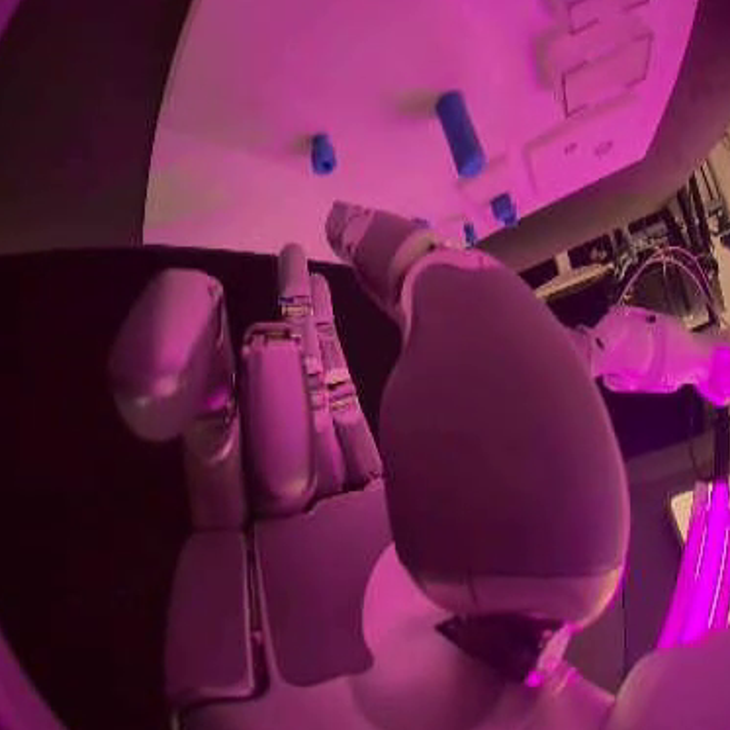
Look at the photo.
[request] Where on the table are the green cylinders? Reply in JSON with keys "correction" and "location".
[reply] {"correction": "The cylinders are blue, not green.", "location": "on the pale tabletop beyond the robot's fingers"}
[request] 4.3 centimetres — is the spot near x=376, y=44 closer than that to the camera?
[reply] no
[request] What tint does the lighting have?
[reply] A strong pink-magenta tint.
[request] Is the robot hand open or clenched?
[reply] The robot hand is open, with nothing in its grip.
